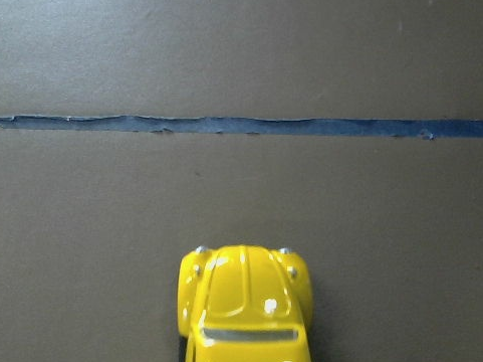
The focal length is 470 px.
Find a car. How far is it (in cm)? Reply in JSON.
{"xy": [244, 312], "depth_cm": 14.3}
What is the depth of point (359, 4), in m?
0.272
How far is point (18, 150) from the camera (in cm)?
21.5
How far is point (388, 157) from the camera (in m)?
0.217
